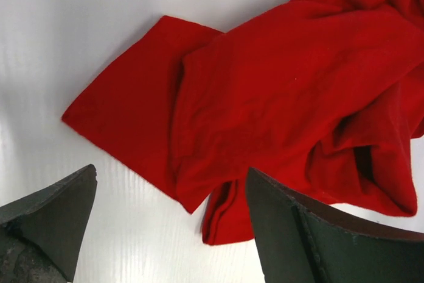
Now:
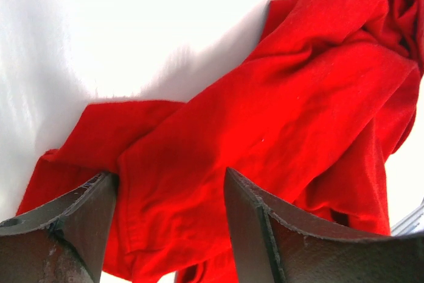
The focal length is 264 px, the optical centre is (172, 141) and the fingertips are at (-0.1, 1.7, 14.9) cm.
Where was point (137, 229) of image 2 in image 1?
[186, 135]
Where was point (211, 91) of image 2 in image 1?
[253, 24]
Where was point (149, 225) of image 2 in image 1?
[195, 135]
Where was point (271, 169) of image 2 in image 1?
[302, 104]
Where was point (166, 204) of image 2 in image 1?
[211, 119]
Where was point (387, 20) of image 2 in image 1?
[412, 1]
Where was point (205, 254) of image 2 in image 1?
[240, 170]
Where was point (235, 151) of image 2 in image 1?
[269, 85]
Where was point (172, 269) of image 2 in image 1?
[211, 180]
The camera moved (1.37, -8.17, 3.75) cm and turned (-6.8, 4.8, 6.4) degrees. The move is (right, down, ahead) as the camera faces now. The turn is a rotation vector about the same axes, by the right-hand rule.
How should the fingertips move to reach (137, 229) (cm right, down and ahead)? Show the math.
In image 1: (186, 135)
Lens distortion: small
With the camera's turn undone = (186, 135) rotated by (6.8, -4.8, -6.4) degrees = (161, 103)
Shift in y = 103 − 229 = -126 px
Pixels from centre = 103 − 141 = -38 px
Depth = (focal length × move down − pixels from centre × move ahead) ÷ shift = (264 × (-8.17) − (-38) × 3.75) ÷ (-126) = (-2156.88 − (-142.5)) ÷ (-126) = -2014.38 ÷ (-126) = 16.0 cm
Right of the camera = (x − centre x) × depth ÷ focal length = (137 − 172) × 16.0 ÷ 264 = -2.1 cm
Down from the camera = (y − centre y) × depth ÷ focal length = (229 − 141) × 16.0 ÷ 264 = 5.3 cm
From the fingertips = (right, down, depth) − fingertips = (-2.1, 5.3, 16.0) − (-0.1, 1.7, 14.9) = (-2.0, 3.6, 1.1) cm
Is that point where the fingertips would close? no
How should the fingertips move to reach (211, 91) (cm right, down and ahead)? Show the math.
In image 1: (253, 24)
Lens distortion: small
With the camera's turn undone = (253, 24) rotated by (6.8, -4.8, -6.4) degrees = (218, -20)
Shift in y = -20 − 91 = -111 px
Pixels from centre = -20 − 141 = -161 px
Depth = (focal length × move down − pixels from centre × move ahead) ÷ shift = (264 × (-8.17) − (-161) × 3.75) ÷ (-111) = (-2156.88 − (-603.75)) ÷ (-111) = -1553.13 ÷ (-111) = 14.0 cm
Right of the camera = (x − centre x) × depth ÷ focal length = (211 − 172) × 14.0 ÷ 264 = 2.1 cm
Down from the camera = (y − centre y) × depth ÷ focal length = (91 − 141) × 14.0 ÷ 264 = -2.7 cm
From the fingertips = (right, down, depth) − fingertips = (2.1, -2.7, 14.0) − (-0.1, 1.7, 14.9) = (2.2, -4.4, -0.9) cm
Is that point where the fingertips would close? no
